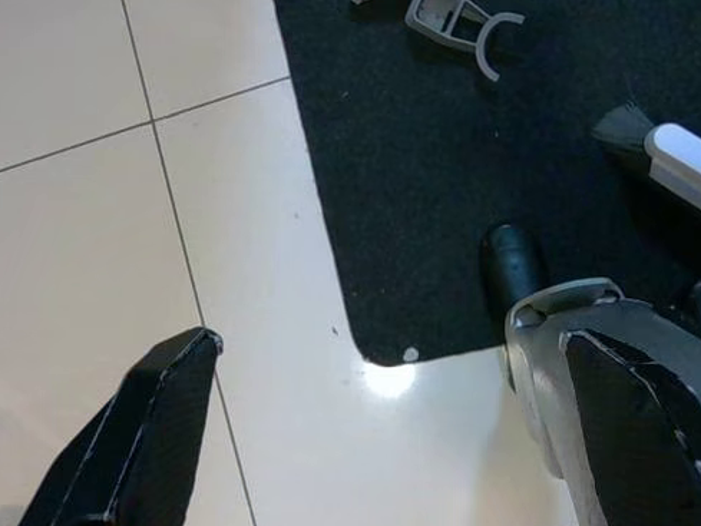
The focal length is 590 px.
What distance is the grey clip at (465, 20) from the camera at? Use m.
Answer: The distance between the lens and the grey clip at (465, 20) is 0.622 m.
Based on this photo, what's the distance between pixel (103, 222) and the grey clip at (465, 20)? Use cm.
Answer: The estimated distance from the grey clip at (465, 20) to pixel (103, 222) is 48.9 cm.
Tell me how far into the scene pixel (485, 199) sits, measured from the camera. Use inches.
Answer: The range from the camera to pixel (485, 199) is 25.3 in.
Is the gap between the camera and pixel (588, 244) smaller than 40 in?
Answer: Yes
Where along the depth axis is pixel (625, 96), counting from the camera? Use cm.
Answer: The depth of pixel (625, 96) is 61.0 cm.
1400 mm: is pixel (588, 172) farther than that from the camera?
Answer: No
